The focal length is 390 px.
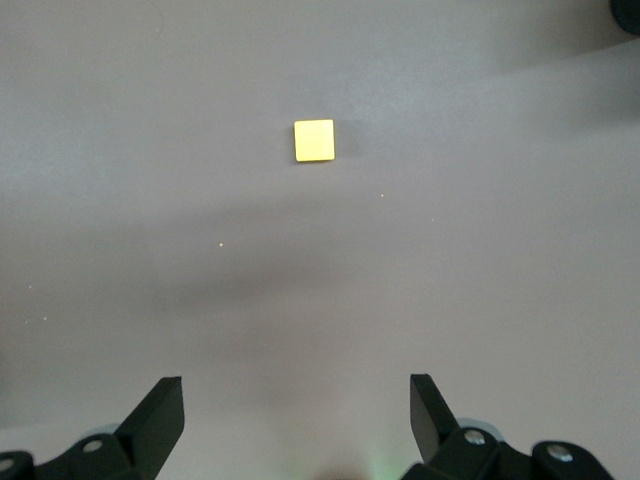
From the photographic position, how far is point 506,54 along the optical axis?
498 millimetres

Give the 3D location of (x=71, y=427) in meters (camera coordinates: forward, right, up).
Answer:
(0.664, -0.435, -0.322)

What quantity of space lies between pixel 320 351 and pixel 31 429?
0.529 meters

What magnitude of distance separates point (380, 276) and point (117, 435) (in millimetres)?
486

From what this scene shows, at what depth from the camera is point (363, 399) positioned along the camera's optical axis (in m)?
0.631

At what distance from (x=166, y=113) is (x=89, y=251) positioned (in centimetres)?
24.3

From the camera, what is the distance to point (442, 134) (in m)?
0.526

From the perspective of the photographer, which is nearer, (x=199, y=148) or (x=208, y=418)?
(x=199, y=148)

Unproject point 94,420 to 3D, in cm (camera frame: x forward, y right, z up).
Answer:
(65.9, -39.2, -30.8)

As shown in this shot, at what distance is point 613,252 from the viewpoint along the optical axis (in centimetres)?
55.7

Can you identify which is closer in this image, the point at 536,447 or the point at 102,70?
the point at 536,447

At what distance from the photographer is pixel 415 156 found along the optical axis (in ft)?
1.755

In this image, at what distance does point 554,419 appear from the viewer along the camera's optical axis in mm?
629

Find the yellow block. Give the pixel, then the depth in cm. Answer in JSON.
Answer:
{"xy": [313, 139], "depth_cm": 49.1}

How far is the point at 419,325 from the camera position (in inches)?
23.45

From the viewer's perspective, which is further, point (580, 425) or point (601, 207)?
point (580, 425)

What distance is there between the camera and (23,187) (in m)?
0.562

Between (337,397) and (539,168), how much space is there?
1.515 feet
